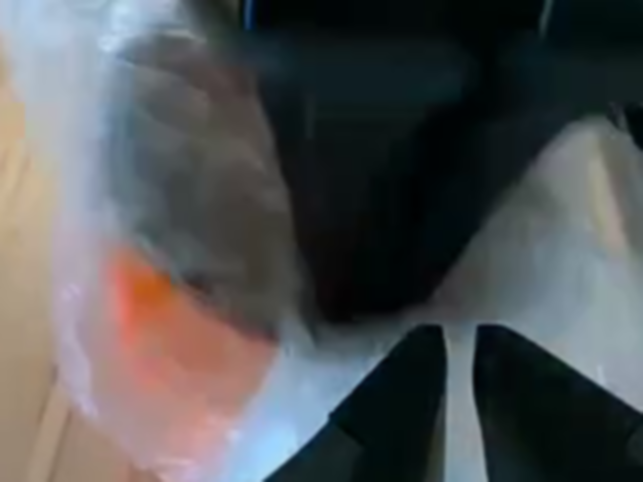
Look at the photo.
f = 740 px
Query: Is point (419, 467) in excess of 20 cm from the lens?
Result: no
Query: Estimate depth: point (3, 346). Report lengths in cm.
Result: ~21.2 cm
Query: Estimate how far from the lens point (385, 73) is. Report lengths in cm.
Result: ~10.4 cm
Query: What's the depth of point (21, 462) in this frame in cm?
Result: ~19.5 cm
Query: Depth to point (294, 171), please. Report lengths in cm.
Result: ~12.0 cm
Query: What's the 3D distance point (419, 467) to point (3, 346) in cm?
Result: ~17.6 cm
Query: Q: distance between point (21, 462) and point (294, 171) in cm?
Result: ~12.3 cm
